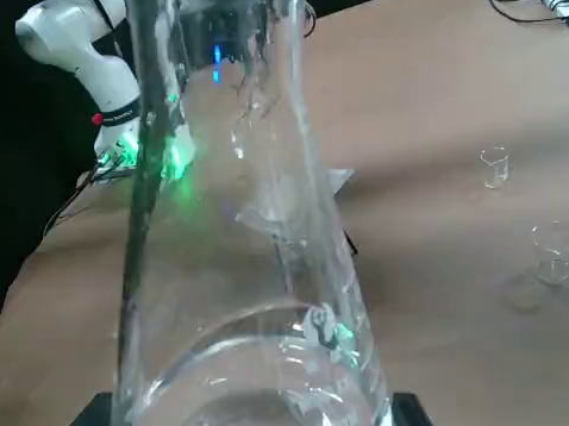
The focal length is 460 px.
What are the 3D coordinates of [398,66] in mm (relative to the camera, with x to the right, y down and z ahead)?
(269, -346, 1106)

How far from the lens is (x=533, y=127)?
760 mm

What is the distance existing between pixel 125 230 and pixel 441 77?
73.4 cm

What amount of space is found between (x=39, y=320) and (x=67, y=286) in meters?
0.079

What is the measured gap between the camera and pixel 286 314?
10.75 inches

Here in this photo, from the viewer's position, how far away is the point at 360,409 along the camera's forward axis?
0.486ft

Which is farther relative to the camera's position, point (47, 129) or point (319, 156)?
point (47, 129)

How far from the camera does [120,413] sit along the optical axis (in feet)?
0.438

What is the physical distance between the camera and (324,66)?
1.260 meters

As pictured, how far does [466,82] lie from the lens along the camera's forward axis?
94.2cm

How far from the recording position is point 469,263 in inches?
23.36

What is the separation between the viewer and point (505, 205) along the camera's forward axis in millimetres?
649

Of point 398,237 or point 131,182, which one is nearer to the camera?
point 398,237

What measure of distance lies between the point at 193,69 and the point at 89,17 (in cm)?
77.1

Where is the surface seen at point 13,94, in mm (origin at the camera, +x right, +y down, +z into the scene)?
(-601, -262, 1032)

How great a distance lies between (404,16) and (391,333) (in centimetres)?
108.1

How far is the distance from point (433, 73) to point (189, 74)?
808 millimetres

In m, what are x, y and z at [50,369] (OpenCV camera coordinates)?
(-0.365, 0.245, 0.704)

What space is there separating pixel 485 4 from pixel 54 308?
123.8 centimetres

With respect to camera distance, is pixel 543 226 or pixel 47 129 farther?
pixel 47 129

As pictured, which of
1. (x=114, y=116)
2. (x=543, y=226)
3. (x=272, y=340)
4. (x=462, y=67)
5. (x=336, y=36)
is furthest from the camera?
(x=336, y=36)

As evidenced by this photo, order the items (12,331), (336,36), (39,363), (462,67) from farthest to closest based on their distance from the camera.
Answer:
(336,36) > (462,67) > (12,331) > (39,363)

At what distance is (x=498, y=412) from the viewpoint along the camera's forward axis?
44.1 centimetres
